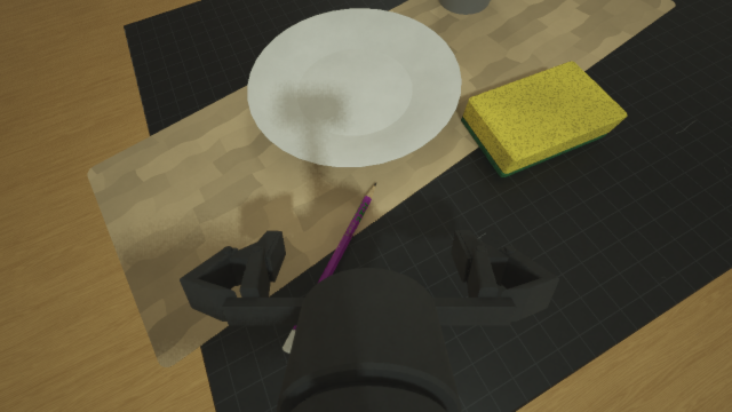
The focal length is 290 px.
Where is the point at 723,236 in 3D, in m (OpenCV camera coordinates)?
(0.282, 0.024, 0.229)

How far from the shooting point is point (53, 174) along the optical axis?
1300 mm

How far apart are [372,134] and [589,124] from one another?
0.599ft

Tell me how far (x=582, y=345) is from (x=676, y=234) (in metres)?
0.12

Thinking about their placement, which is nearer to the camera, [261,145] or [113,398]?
[261,145]

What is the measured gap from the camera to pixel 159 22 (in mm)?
366

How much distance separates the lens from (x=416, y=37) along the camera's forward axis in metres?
0.31

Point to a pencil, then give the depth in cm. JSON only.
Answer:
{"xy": [339, 252], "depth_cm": 22.8}

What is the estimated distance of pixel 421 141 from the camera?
252 millimetres

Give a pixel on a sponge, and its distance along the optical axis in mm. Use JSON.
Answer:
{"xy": [540, 117], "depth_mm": 245}

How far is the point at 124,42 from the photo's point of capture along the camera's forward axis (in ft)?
5.41

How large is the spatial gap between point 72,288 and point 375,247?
1422mm

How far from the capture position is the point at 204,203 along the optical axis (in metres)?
0.26

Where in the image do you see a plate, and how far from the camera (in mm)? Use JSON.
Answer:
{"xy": [353, 87], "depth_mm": 302}

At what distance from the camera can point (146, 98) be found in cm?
31.3

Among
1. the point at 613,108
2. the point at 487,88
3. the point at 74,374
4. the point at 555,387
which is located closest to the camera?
the point at 613,108

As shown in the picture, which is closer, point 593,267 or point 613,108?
point 593,267

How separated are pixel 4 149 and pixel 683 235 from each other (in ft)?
7.50

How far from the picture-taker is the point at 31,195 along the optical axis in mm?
1260

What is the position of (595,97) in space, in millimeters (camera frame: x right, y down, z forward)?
(199, -94, 251)
